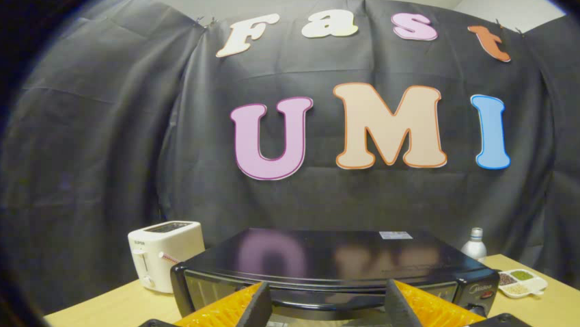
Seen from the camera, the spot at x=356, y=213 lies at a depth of 62.4 cm.
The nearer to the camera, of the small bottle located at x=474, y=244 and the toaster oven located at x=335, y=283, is the toaster oven.
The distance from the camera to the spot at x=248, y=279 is 17.1 cm.
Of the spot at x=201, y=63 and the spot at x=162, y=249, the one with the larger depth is the spot at x=201, y=63.
